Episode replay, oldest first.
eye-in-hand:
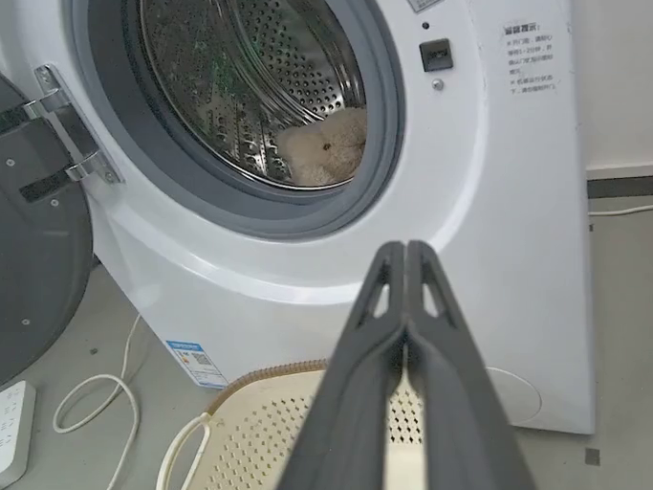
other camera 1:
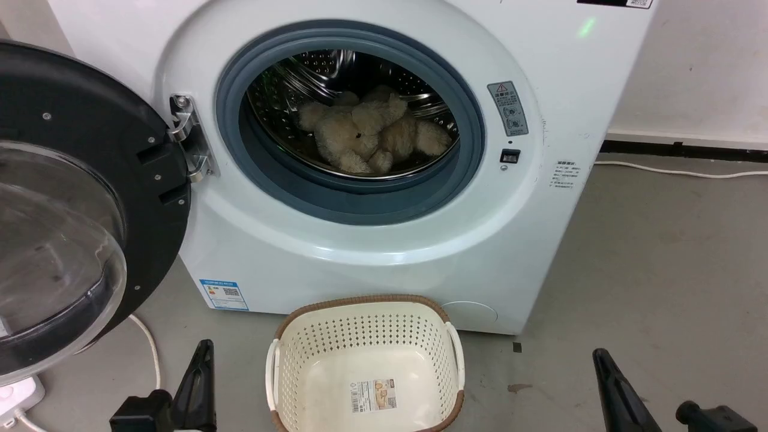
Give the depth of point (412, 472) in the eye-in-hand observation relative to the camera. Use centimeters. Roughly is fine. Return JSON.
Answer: {"result_cm": 57}
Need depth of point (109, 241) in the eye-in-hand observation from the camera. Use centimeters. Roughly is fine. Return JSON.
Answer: {"result_cm": 64}
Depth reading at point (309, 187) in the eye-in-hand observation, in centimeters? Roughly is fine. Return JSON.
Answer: {"result_cm": 59}
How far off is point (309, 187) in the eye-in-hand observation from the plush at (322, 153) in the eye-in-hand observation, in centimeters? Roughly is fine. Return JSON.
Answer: {"result_cm": 7}
